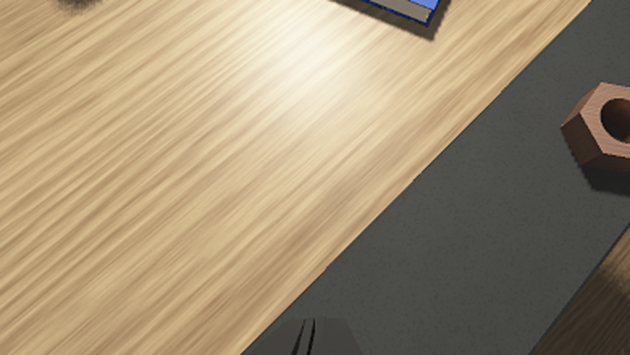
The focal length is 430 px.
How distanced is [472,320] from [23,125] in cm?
19.7

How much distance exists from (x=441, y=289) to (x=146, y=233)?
116 millimetres

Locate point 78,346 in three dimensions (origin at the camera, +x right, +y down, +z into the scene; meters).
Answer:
(-0.081, 0.058, 0.167)

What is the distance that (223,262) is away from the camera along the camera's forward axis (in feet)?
0.560

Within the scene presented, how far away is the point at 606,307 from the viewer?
3.115ft

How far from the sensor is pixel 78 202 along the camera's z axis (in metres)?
0.181

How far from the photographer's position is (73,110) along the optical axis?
0.192m

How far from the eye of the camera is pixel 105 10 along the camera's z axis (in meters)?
0.205

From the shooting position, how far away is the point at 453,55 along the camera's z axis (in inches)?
7.43

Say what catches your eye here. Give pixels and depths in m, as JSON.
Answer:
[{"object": "nut", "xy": [629, 121], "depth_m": 0.168}]

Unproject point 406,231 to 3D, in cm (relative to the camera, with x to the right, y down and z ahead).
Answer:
(3.8, 2.1, 16.9)

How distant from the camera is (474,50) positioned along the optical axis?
189 mm

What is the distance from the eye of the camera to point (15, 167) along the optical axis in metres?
0.186
